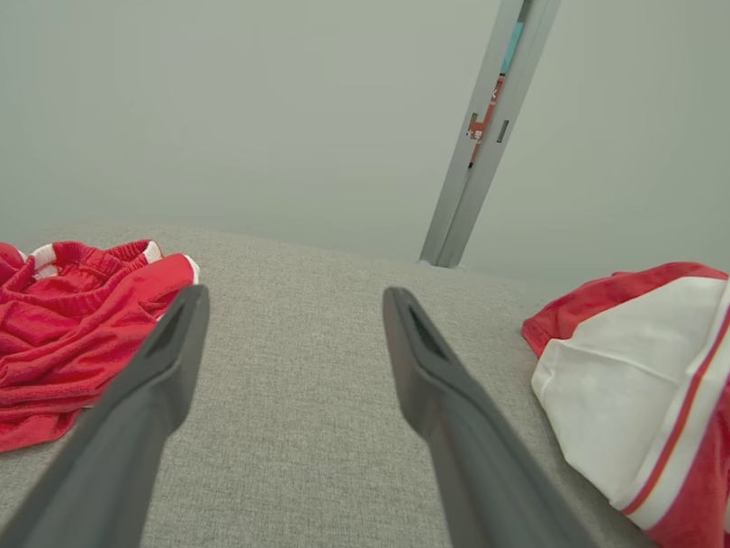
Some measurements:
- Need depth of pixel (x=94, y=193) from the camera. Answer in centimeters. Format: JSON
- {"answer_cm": 71}
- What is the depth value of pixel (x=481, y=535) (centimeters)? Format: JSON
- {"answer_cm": 6}
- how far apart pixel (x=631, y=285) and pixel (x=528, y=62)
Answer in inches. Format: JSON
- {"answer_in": 20}
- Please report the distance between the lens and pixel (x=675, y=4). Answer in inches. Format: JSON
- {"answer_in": 27}
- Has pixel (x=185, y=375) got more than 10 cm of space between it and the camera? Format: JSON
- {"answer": false}
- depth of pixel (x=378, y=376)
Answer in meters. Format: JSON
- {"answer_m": 0.31}
